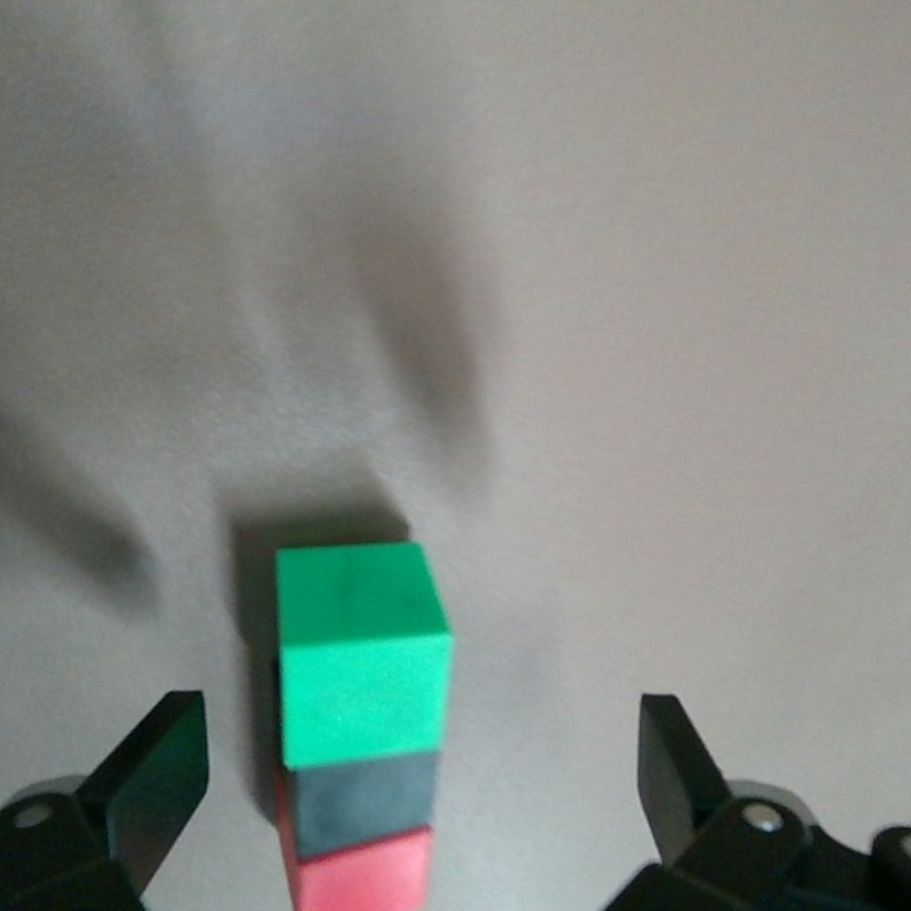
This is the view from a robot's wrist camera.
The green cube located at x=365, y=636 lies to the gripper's left.
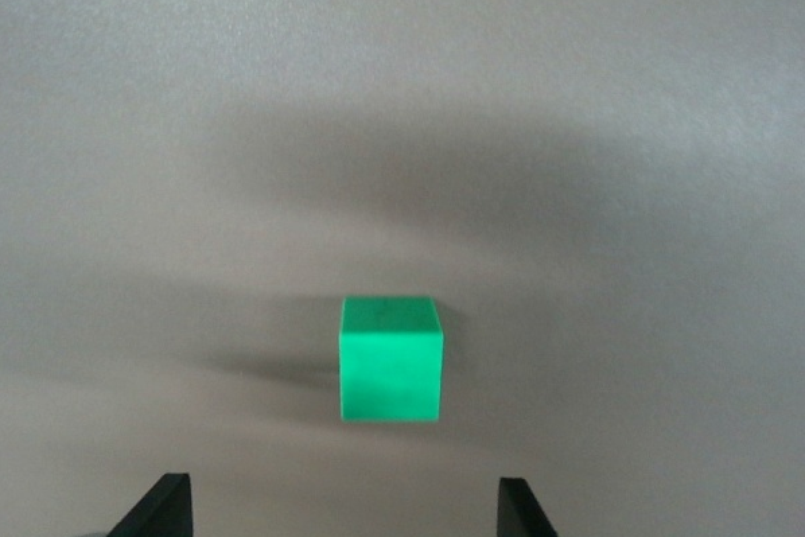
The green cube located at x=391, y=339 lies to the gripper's right.
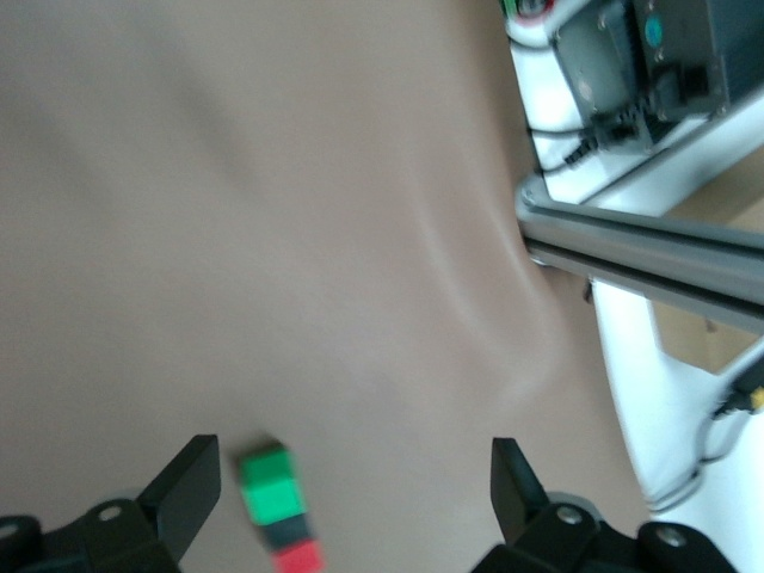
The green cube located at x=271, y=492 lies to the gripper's left.
